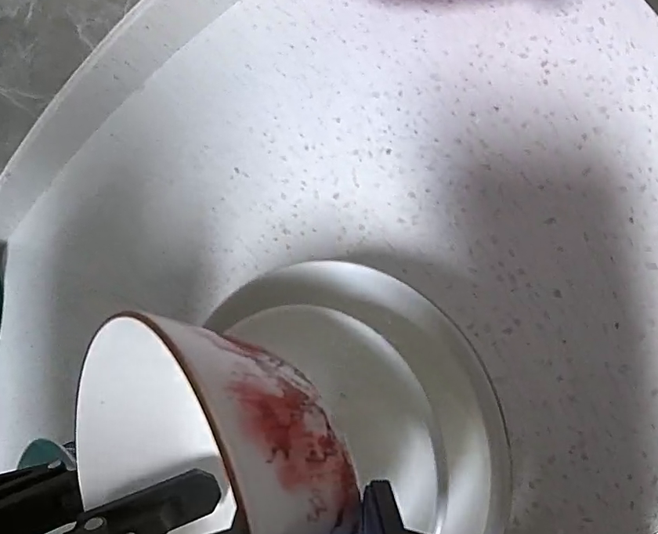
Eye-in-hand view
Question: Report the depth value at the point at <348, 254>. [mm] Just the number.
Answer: 243

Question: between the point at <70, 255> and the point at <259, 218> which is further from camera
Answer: point at <70, 255>

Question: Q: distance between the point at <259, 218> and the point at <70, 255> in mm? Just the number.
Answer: 251

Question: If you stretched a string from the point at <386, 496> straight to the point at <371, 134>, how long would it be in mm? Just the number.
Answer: 196

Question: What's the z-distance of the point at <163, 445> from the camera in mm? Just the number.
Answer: 168

